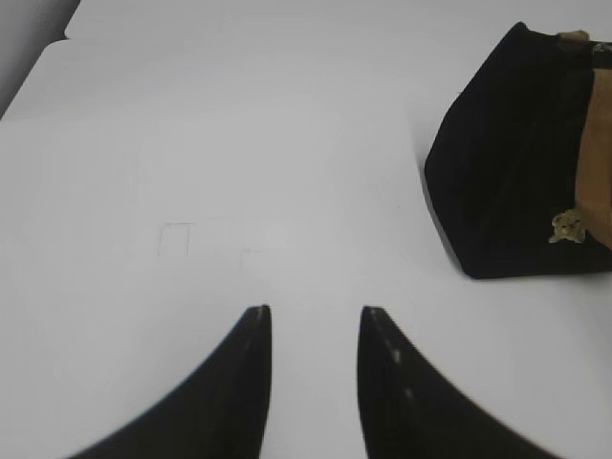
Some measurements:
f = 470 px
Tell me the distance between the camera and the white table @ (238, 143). It's about 53.0 centimeters away.
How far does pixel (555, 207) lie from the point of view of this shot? Close to 35.5 centimeters.
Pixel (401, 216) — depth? Roughly 46.0 centimeters.
